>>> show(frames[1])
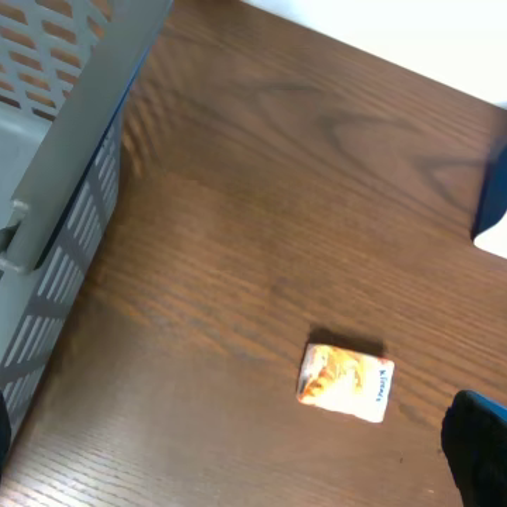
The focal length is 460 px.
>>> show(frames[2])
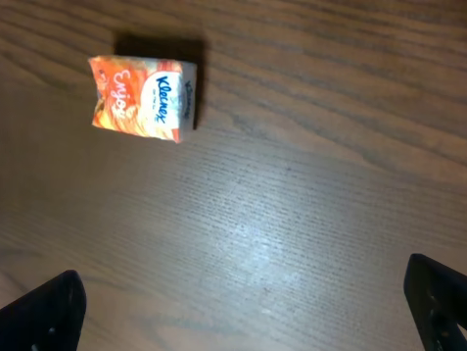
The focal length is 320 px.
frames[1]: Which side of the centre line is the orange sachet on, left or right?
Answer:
right
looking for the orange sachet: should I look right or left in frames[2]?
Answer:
left
